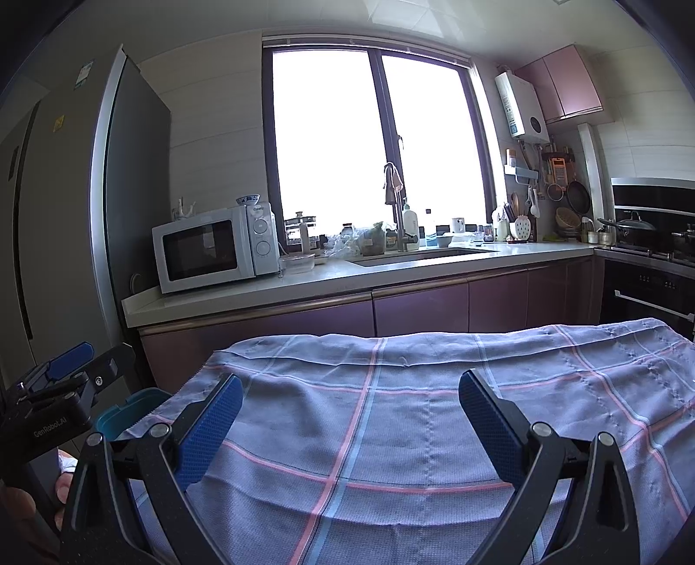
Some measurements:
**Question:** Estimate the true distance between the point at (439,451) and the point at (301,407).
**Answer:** 17.1cm

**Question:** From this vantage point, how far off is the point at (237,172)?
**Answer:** 108.6cm

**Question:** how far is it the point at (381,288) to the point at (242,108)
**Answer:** 116.1cm

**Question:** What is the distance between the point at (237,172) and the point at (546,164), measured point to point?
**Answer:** 210.5cm

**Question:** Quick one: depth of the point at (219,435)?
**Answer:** 8.7cm

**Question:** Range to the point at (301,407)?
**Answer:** 30.5cm

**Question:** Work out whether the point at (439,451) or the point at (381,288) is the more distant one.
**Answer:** the point at (381,288)

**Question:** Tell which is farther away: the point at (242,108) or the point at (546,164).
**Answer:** the point at (546,164)

